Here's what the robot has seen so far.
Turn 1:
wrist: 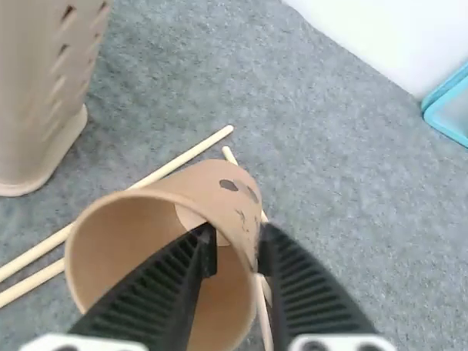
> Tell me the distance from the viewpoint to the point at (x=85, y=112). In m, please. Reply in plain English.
Along the camera's viewing axis, the point at (x=85, y=112) is 0.209 m out.
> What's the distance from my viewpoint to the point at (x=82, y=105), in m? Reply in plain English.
The distance from the camera to the point at (x=82, y=105) is 0.194 m.
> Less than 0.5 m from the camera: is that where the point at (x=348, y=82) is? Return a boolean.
true
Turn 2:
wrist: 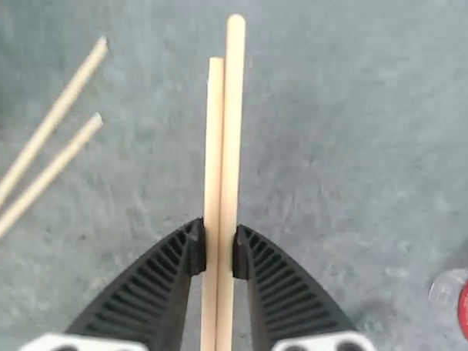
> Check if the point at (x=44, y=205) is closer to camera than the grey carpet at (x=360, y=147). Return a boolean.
true
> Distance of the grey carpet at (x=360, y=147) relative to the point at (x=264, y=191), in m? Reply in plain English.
From the point at (x=264, y=191) to the grey carpet at (x=360, y=147) it is 0.102 m.
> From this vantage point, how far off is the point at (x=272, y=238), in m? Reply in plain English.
The distance from the camera to the point at (x=272, y=238) is 0.294 m.
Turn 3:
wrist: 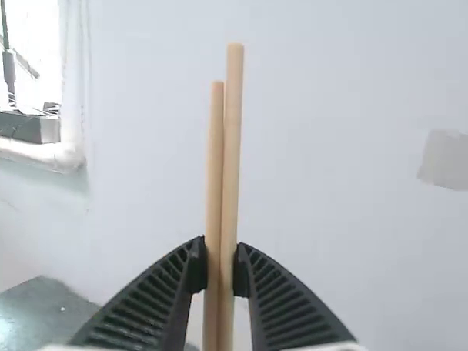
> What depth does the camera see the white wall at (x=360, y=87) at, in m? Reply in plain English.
Along the camera's viewing axis, the white wall at (x=360, y=87) is 0.397 m out.
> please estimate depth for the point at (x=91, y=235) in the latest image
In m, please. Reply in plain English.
The distance from the camera to the point at (x=91, y=235) in the latest image is 0.637 m.
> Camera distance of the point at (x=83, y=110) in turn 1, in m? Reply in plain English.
By my estimate, the point at (x=83, y=110) in turn 1 is 0.204 m from the camera.
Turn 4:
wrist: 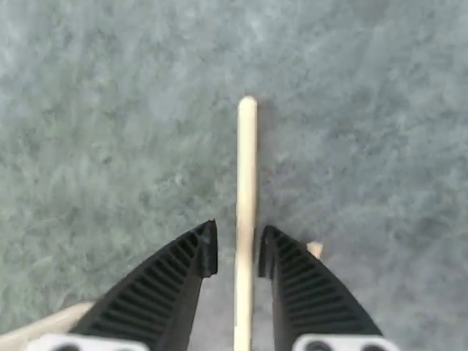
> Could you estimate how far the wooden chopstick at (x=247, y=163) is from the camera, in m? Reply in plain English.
The depth of the wooden chopstick at (x=247, y=163) is 0.120 m.
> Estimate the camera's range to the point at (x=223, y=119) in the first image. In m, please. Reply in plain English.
The point at (x=223, y=119) in the first image appears at a camera distance of 0.259 m.
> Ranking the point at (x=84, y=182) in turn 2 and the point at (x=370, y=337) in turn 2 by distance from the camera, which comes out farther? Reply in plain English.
Of the point at (x=84, y=182) in turn 2 and the point at (x=370, y=337) in turn 2, the one farther from the camera is the point at (x=370, y=337) in turn 2.
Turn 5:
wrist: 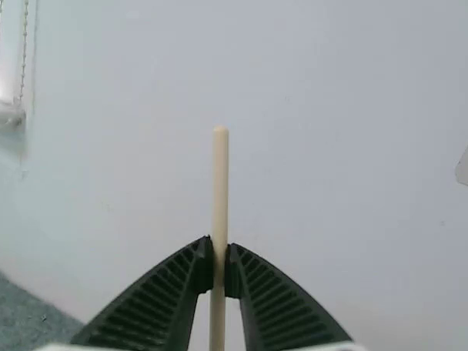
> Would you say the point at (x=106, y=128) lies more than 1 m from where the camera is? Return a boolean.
false
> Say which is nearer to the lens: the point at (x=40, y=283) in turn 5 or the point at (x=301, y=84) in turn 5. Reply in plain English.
Between the point at (x=40, y=283) in turn 5 and the point at (x=301, y=84) in turn 5, the one that comes first in depth is the point at (x=301, y=84) in turn 5.
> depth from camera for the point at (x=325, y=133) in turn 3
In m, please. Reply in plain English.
The distance from the camera to the point at (x=325, y=133) in turn 3 comes out to 0.425 m.
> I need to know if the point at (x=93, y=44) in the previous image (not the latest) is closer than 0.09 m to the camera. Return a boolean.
false
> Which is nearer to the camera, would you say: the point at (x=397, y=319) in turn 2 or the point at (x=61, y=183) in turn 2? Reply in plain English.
Out of the point at (x=397, y=319) in turn 2 and the point at (x=61, y=183) in turn 2, closest to the camera is the point at (x=61, y=183) in turn 2.
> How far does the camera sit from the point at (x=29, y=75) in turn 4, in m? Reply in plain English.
Along the camera's viewing axis, the point at (x=29, y=75) in turn 4 is 0.140 m out.
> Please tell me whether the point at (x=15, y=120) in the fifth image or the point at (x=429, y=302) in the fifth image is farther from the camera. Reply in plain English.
Of the point at (x=15, y=120) in the fifth image and the point at (x=429, y=302) in the fifth image, the one sitting further away is the point at (x=15, y=120) in the fifth image.
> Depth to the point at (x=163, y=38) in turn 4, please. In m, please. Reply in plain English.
Measured from the camera, the point at (x=163, y=38) in turn 4 is 0.124 m away.
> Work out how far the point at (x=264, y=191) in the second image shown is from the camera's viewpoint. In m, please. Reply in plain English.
The point at (x=264, y=191) in the second image shown is at a depth of 0.295 m.
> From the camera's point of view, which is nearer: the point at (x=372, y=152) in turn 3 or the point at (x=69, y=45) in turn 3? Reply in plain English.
Comparing the point at (x=372, y=152) in turn 3 with the point at (x=69, y=45) in turn 3, the nearer to the camera is the point at (x=372, y=152) in turn 3.
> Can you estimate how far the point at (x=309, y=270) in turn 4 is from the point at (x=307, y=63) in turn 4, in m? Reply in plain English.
Measured point to point, the point at (x=307, y=63) in turn 4 and the point at (x=309, y=270) in turn 4 are 0.065 m apart.
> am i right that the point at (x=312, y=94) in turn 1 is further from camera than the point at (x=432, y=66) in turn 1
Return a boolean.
false
